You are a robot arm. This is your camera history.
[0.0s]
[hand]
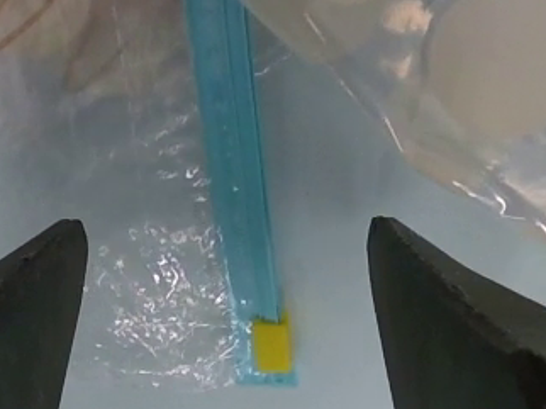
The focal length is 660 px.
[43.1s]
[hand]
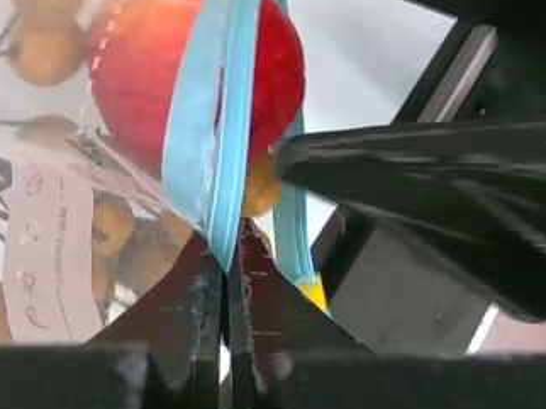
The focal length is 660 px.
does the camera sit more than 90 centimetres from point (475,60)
no

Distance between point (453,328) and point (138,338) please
42.3 centimetres

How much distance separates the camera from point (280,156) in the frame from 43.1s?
15.0 centimetres

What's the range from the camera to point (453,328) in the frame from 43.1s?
47.7 centimetres

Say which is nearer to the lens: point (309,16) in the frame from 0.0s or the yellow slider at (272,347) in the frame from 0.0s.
point (309,16) in the frame from 0.0s

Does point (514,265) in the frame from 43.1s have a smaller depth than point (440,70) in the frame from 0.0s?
no

